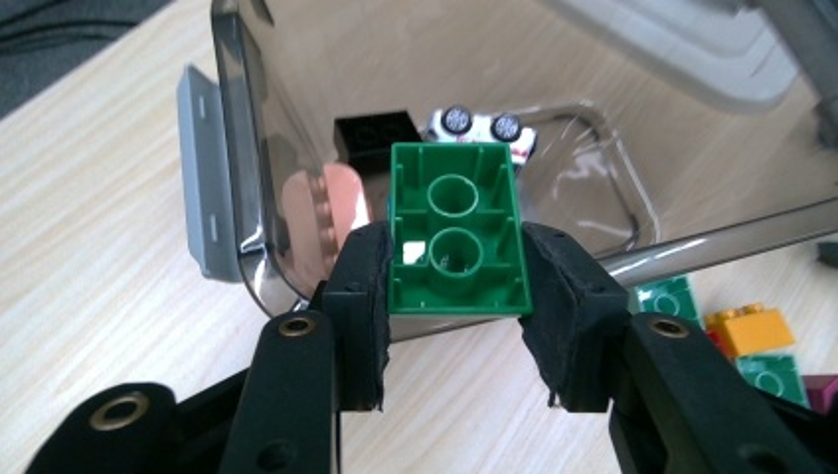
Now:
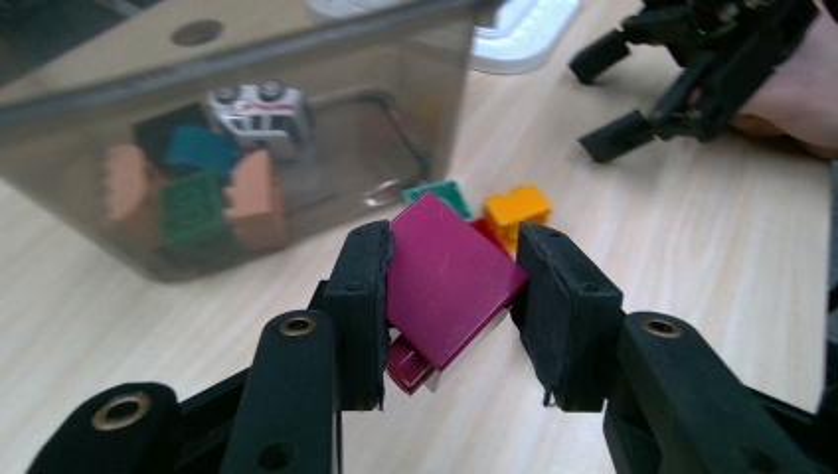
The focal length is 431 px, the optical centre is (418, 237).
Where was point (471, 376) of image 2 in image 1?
out of view
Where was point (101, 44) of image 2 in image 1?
out of view
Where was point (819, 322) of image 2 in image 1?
out of view
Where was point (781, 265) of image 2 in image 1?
out of view
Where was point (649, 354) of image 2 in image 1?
on the gripper
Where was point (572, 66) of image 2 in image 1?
[821, 125]
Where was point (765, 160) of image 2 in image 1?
out of view
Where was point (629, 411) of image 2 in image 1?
on the gripper
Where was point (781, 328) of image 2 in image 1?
out of view
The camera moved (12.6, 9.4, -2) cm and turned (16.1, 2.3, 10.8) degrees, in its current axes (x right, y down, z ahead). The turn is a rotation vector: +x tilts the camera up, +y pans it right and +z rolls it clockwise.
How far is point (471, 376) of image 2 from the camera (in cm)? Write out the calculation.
In image 1: out of view, so can't triangulate
Depth ≈ 20.9 cm
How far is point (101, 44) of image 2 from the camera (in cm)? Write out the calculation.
In image 1: out of view, so can't triangulate
Depth ≈ 39.5 cm
